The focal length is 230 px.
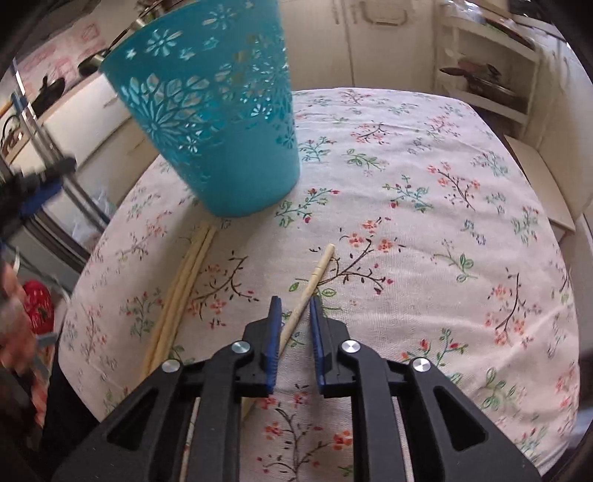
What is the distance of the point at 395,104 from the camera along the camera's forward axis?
0.250 meters

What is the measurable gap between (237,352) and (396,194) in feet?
0.506

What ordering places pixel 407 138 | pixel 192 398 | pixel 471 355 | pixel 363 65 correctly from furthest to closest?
pixel 363 65 > pixel 407 138 > pixel 471 355 > pixel 192 398

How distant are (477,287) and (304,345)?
11.3cm

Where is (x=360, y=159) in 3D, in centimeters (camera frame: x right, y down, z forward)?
(5.9, -8.2, 19.3)

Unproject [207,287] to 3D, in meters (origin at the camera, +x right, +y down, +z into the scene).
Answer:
(-0.062, 0.027, 0.149)

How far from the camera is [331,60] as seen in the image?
73.4 centimetres

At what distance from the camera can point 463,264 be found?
0.119 meters

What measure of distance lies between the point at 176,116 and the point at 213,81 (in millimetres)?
29

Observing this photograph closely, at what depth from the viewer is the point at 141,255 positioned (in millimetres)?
180

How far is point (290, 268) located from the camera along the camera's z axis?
0.477 ft

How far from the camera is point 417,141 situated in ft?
0.643

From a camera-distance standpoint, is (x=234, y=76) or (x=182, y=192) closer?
(x=234, y=76)

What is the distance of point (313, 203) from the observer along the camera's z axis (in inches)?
6.83

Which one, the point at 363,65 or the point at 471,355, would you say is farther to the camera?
the point at 363,65

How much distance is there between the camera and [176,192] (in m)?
0.221

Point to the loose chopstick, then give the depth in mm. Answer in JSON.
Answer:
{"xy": [310, 287], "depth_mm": 134}

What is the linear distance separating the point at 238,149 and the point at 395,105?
0.250m

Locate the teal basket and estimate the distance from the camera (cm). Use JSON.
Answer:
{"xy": [219, 122], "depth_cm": 11.0}
